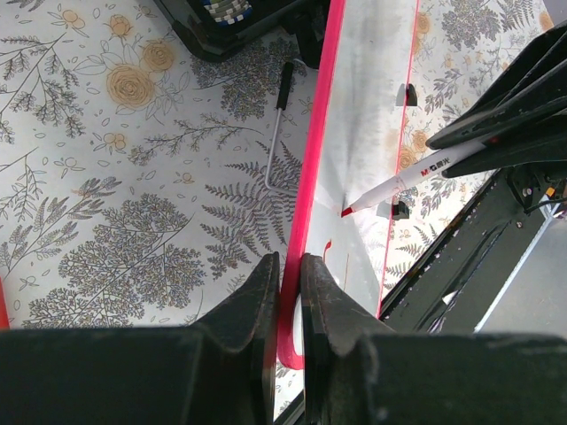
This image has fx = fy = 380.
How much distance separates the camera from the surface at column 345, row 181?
roughly 195mm
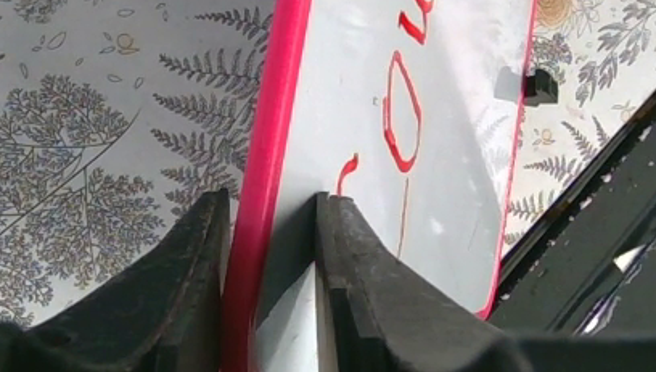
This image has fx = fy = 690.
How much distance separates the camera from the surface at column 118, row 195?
roughly 336mm
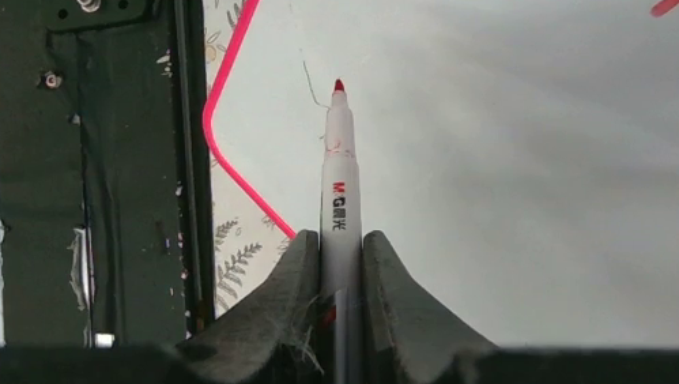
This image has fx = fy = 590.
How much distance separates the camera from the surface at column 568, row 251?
roughly 215mm
